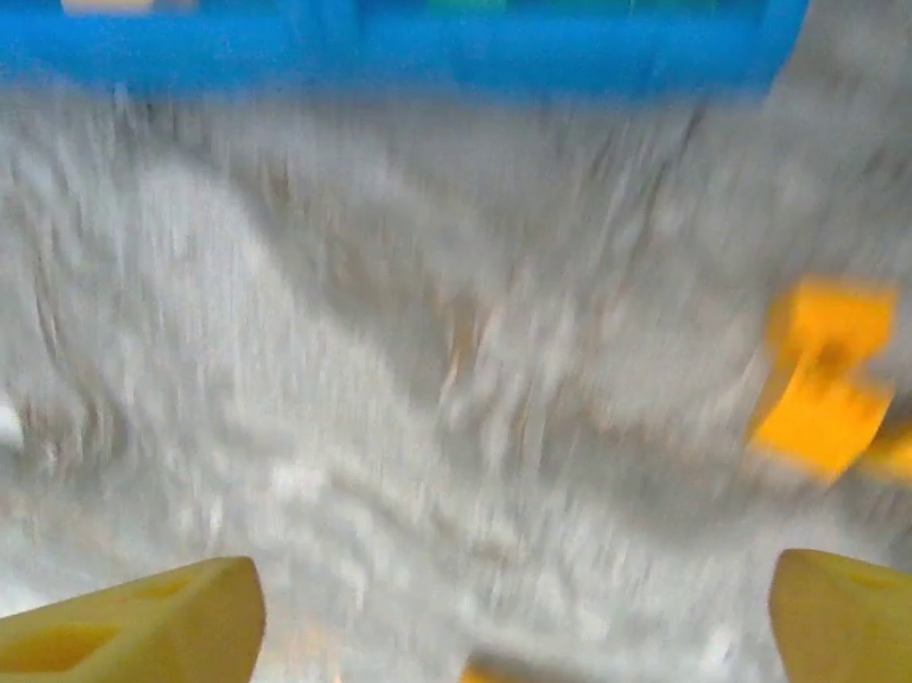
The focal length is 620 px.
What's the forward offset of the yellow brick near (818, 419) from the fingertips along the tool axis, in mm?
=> About 106 mm
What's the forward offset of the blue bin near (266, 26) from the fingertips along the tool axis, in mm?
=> About 167 mm
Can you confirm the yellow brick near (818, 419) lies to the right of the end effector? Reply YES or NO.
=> YES
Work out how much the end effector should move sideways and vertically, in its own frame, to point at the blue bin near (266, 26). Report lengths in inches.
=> Left 3.3 in; up 3.2 in
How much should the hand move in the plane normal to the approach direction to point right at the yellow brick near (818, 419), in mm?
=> Right 101 mm; down 36 mm
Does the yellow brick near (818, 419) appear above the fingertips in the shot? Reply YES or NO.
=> YES
